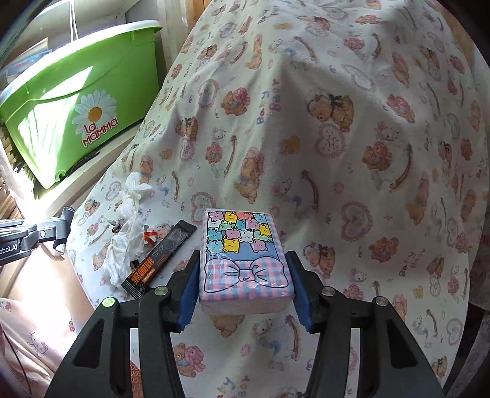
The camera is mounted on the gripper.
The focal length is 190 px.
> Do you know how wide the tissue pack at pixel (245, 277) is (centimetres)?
I'd say 4.8 centimetres.
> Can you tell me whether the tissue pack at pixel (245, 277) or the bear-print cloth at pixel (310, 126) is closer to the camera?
Closer: the tissue pack
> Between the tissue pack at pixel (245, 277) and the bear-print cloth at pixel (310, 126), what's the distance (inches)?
Roughly 4.8 inches.
